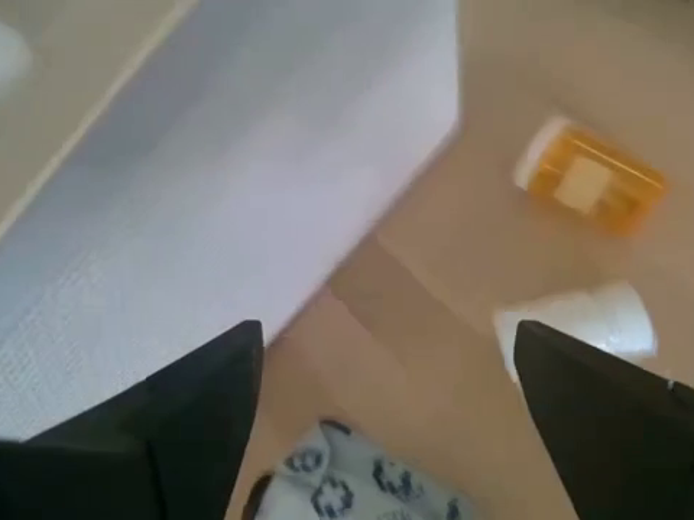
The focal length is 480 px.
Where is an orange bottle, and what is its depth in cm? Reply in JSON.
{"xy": [592, 178], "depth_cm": 26.4}
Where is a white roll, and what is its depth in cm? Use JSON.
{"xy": [581, 321], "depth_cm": 23.6}
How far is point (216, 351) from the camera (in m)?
0.082
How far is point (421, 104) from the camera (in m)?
0.247
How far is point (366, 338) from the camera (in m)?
0.299
